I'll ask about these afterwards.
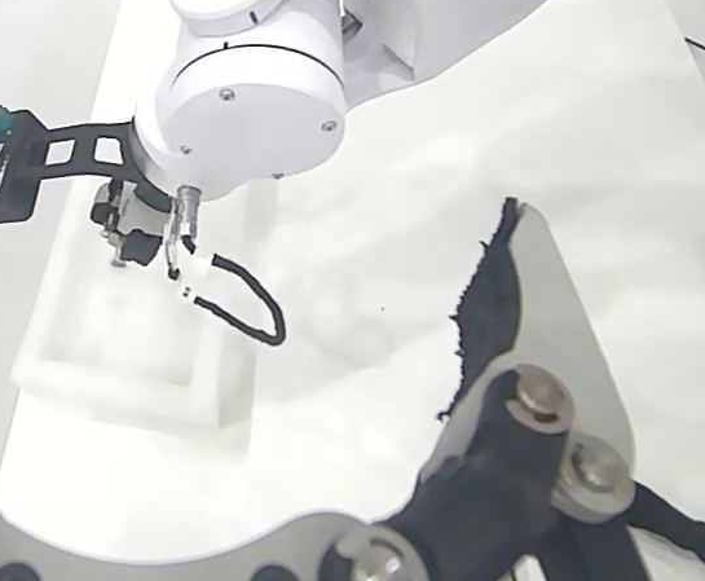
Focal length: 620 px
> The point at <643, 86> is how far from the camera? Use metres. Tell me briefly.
It's 0.656 m away.
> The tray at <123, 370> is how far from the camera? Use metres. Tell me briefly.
I'd say 0.481 m.
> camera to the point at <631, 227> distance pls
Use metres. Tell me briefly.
Estimated at 0.592 m.
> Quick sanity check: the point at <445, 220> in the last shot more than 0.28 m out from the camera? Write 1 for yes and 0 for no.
1
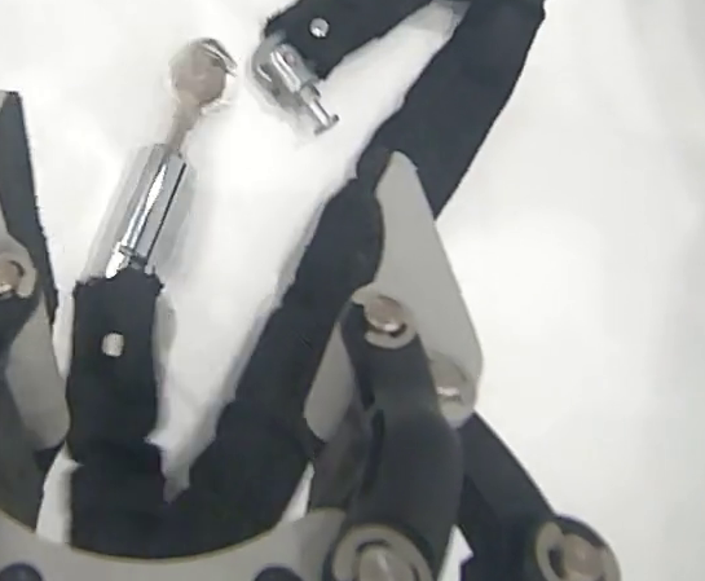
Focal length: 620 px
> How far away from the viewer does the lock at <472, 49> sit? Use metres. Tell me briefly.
Depth: 0.264 m.
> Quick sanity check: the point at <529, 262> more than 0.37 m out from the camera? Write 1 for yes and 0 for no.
0
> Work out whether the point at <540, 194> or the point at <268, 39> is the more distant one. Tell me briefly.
Probably the point at <540, 194>.
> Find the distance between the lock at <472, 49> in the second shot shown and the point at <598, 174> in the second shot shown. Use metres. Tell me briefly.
About 0.084 m apart.
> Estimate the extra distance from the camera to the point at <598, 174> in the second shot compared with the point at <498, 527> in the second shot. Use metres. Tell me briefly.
The point at <598, 174> in the second shot sits 0.224 m further back.
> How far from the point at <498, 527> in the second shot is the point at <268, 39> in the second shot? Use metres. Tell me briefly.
roughly 0.195 m
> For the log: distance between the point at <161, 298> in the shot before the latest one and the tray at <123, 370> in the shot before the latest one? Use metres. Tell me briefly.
The distance is about 0.069 m.
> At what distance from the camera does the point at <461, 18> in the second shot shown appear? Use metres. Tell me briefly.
0.286 m or so.
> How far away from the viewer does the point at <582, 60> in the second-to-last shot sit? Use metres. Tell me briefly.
The depth is 0.668 m.
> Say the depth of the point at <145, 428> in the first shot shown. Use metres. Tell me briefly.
The depth is 0.485 m.
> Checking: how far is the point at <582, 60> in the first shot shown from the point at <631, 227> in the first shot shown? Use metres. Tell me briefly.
Close to 0.188 m.
